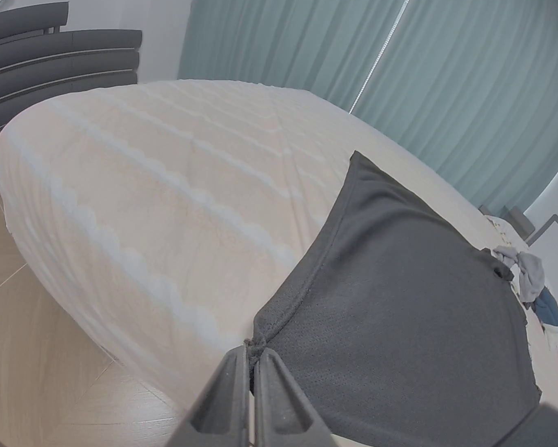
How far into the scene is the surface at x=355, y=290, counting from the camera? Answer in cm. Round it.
about 15 centimeters

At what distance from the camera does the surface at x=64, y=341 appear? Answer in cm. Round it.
about 29 centimeters

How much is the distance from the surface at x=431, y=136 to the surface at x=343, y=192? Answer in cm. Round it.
about 159 centimeters

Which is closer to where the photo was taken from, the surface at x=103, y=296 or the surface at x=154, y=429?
the surface at x=103, y=296

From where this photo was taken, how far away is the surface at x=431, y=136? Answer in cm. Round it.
about 132 centimeters

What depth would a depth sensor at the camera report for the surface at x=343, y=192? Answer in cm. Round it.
about 27 centimeters

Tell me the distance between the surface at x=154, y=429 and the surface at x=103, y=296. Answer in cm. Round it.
about 42 centimeters

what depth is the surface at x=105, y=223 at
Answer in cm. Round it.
about 12 centimeters

